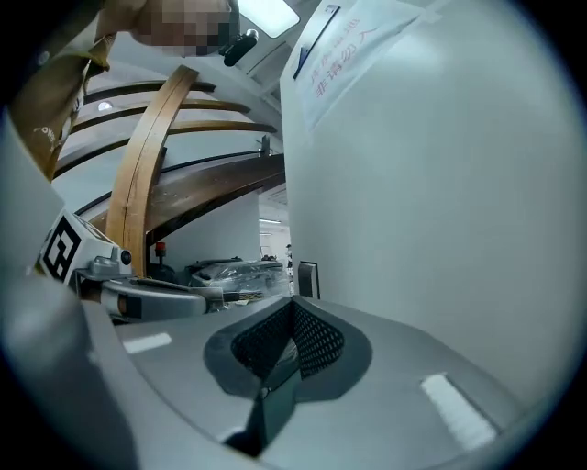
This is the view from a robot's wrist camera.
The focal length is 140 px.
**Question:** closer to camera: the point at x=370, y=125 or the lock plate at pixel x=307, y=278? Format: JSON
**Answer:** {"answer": "point at x=370, y=125"}

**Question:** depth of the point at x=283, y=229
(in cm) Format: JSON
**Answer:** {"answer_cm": 468.5}

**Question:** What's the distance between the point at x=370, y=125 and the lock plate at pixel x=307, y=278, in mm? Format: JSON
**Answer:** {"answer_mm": 286}

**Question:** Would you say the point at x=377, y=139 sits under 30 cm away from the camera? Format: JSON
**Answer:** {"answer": true}

